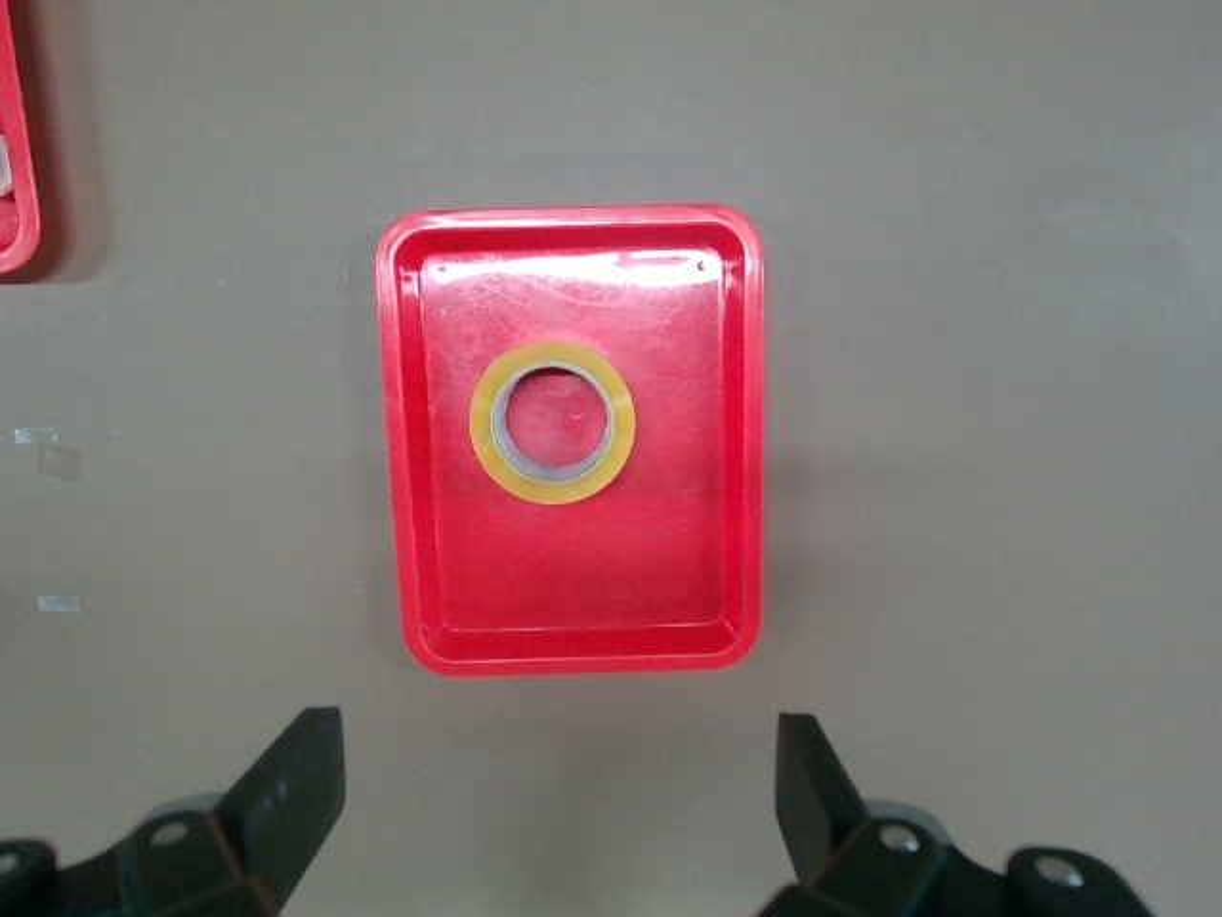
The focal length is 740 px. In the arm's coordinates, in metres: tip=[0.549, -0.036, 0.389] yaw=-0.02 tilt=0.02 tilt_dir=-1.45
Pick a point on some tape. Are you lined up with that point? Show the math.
Tape: pixel (556, 486)
Going straight down, the gripper lands at: (594, 483)
Error right in the picture ~ -0.026 m
Error up in the picture ~ -0.002 m
Picture right, in the arm's axes = (cos(yaw), sin(yaw)) = (cos(-0.02), sin(-0.02)) = (1.000, -0.020)
Picture up, in the arm's axes = (-sin(yaw), cos(yaw)) = (0.020, 1.000)
Move = error right * picture right + error up * picture up = -0.026 * (1.000, -0.020) + (-0.002) * (0.020, 1.000) = (-0.026, -0.001) m
New position = tip + move = (0.549, -0.036) + (-0.026, -0.001) = (0.523, -0.037) m
Length of the move = sqrt((-0.026)**2 + (-0.001)**2) = 0.026 m
Lined up (within 0.02 m)? 0.026 >= 0.02, so no
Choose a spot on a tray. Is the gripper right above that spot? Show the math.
Tray: pixel (571, 575)
Going straight down, the gripper lands at: (594, 483)
Error right in the picture ~ -0.019 m
Error up in the picture ~ -0.080 m
Picture right, in the arm's axes = (cos(yaw), sin(yaw)) = (cos(-0.02), sin(-0.02)) = (1.000, -0.020)
Picture up, in the arm's axes = (-sin(yaw), cos(yaw)) = (0.020, 1.000)
Move = error right * picture right + error up * picture up = -0.019 * (1.000, -0.020) + (-0.080) * (0.020, 1.000) = (-0.021, -0.080) m
New position = tip + move = (0.549, -0.036) + (-0.021, -0.080) = (0.528, -0.116) m
Length of the move = sqrt((-0.021)**2 + (-0.080)**2) = 0.083 m
Lined up (within 0.02 m)? 0.083 >= 0.02, so no
